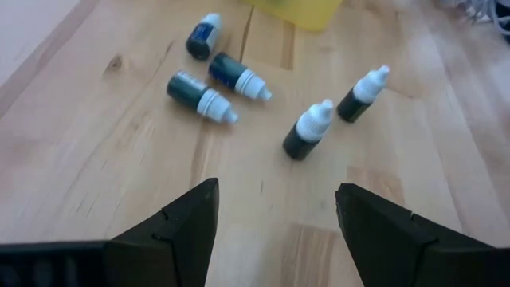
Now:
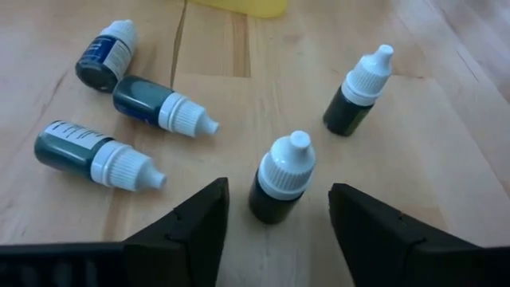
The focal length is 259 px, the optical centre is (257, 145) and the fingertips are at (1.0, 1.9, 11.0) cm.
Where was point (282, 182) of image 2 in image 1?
[311, 129]
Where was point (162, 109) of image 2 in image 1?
[240, 78]
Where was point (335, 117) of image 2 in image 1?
[344, 108]
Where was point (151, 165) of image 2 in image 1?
[231, 109]
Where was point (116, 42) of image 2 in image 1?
[213, 29]
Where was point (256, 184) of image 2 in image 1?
[293, 130]
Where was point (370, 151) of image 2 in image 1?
[363, 135]
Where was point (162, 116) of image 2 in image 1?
[239, 82]
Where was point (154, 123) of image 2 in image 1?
[231, 86]
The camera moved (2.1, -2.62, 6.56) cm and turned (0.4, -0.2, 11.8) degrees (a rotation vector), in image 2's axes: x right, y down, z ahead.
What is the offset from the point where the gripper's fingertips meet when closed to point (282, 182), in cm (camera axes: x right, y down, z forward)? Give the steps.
In image 1: (311, 129)
Lens distortion: small
With the camera's turn undone = (311, 129) rotated by (-0.4, 0.2, -11.8) degrees = (308, 120)
Parallax in y = 120 - 182 = -62 px
Pixels from centre = 120 - 145 = -25 px
Depth = (focal length × move down - pixels from centre × move ahead) / parallax = (259 × (-2.62) - (-25) × 6.56) / (-62) = (-678.58 - (-164)) / (-62) = -514.58 / (-62) = 8.3 cm
Right of the camera = (x - centre x) × depth / focal length = (282 - 257) × 8.3 / 259 = 0.8 cm
Down from the camera = (y - centre y) × depth / focal length = (182 - 145) × 8.3 / 259 = 1.2 cm
Offset = (right, down, depth) - fingertips = (0.8, 1.2, 8.3) - (1.0, 1.9, 11.0) = (-0.2, -0.7, -2.7) cm
Between the fingers? maybe
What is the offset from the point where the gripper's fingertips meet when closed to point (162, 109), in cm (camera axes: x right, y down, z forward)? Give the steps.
In image 1: (240, 78)
Lens distortion: small
With the camera's turn undone = (240, 78) rotated by (-0.4, 0.2, -11.8) degrees = (228, 85)
Parallax in x = 228 - 162 = 66 px
Pixels from centre = 228 - 257 = -29 px
Depth = (focal length × move right - pixels from centre × move ahead) / parallax = (259 × 2.1 - (-29) × 6.56) / 66 = (543.9 - (-190.24)) / 66 = 734.14 / 66 = 11.1 cm
Right of the camera = (x - centre x) × depth / focal length = (162 - 257) × 11.1 / 259 = -4.1 cm
Down from the camera = (y - centre y) × depth / focal length = (109 - 145) × 11.1 / 259 = -1.5 cm
Offset = (right, down, depth) - fingertips = (-4.1, -1.5, 11.1) - (1.0, 1.9, 11.0) = (-5.1, -3.4, 0.1) cm
Between the fingers? no
